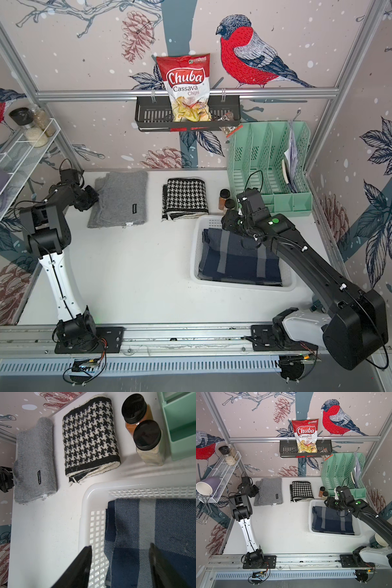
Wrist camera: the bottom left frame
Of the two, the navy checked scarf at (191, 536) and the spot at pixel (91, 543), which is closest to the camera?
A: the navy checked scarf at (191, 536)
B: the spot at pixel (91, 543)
A
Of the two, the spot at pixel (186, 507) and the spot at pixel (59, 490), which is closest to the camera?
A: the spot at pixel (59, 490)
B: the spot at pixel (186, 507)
B
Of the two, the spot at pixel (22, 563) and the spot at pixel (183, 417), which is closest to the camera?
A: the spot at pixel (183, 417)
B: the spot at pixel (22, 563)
A
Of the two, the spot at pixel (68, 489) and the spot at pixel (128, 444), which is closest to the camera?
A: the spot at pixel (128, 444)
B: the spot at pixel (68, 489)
A
